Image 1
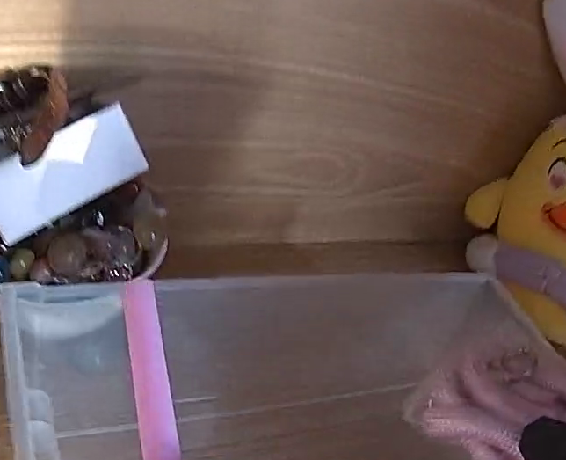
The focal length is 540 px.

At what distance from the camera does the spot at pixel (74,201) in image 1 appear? around 22.4 cm
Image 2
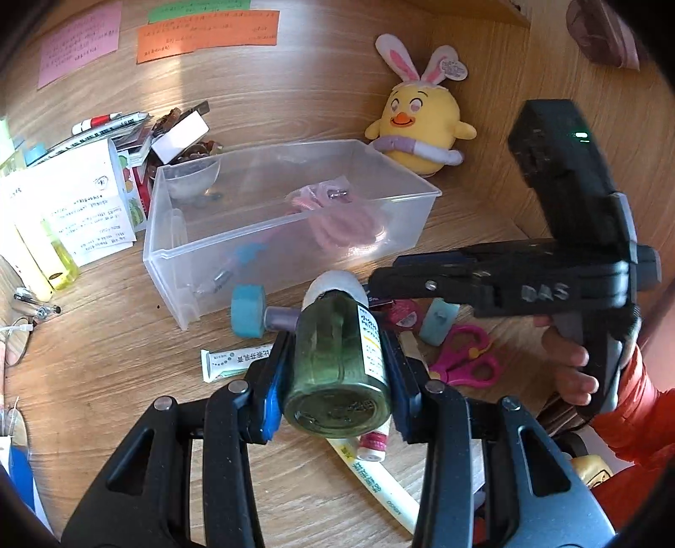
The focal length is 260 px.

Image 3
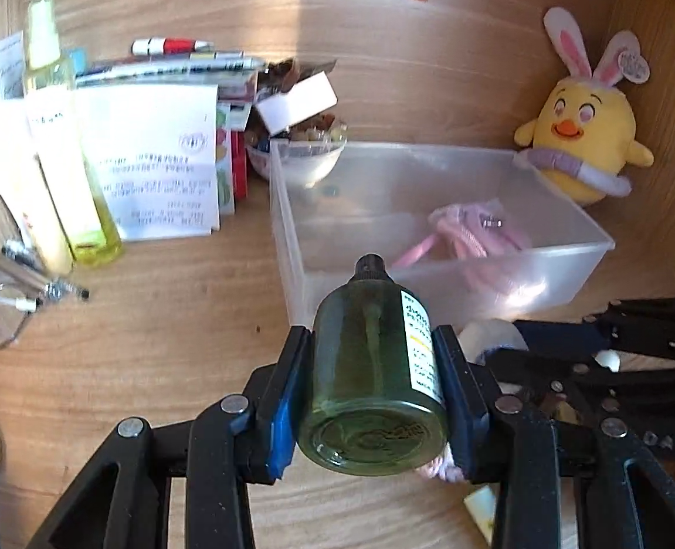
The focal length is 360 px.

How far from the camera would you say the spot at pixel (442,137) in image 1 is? around 40.5 cm
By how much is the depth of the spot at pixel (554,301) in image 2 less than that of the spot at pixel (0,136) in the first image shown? 12.1 cm
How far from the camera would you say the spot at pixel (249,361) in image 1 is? around 25.1 cm
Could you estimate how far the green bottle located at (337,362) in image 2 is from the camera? around 8.3 cm
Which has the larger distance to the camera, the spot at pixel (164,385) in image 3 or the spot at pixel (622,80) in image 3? the spot at pixel (622,80) in image 3
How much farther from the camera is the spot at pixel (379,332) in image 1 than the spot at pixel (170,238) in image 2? 6.8 cm
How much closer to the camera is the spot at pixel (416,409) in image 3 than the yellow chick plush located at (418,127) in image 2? 27.2 cm
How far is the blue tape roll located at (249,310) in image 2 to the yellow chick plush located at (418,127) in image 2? around 36.9 cm
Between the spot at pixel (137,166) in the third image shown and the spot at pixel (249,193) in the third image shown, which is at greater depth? the spot at pixel (249,193) in the third image shown
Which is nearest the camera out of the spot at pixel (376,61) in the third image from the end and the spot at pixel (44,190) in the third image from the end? the spot at pixel (44,190) in the third image from the end
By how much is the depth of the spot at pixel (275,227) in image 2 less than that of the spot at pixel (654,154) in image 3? 16.7 cm
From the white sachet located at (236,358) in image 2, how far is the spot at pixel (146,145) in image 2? around 27.2 cm
